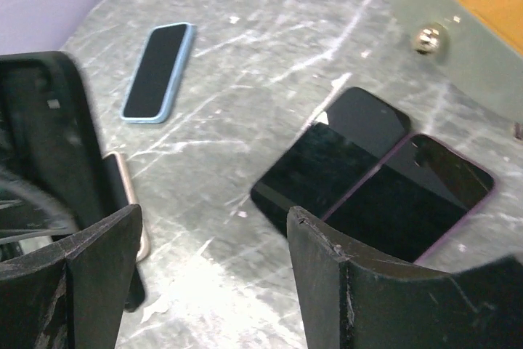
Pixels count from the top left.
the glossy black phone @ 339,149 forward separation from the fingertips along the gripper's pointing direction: 11.9cm
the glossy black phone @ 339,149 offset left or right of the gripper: Right 10.8cm
